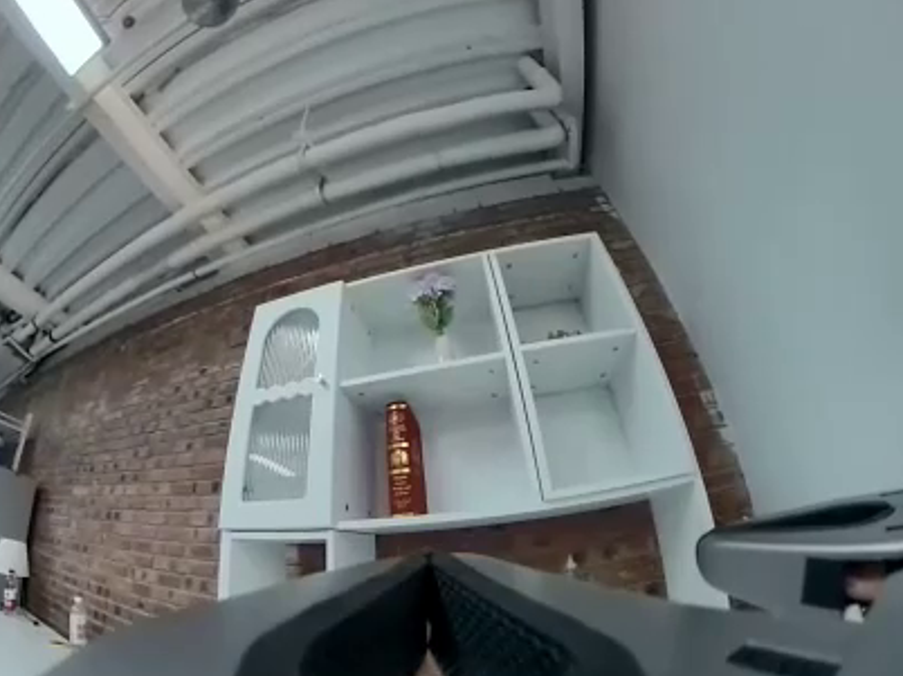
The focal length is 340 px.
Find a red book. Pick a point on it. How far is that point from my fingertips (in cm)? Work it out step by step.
Where the fingertips would meet: at (445, 539), depth ≈ 11.0 cm
Red book: at (403, 459), depth ≈ 73.3 cm
Forward = object depth - fingertip depth = 73.3 - 11.0 = 62.3 cm
Right of the fingertips ≈ -4.9 cm
Down from the fingertips ≈ 11.3 cm
Total distance = √(forward² + right² + down²) = √(62.3² + (-4.9)² + 11.3²) = 63.5 cm
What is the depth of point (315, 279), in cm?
144.7
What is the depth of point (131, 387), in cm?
156.6
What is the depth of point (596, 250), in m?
0.759
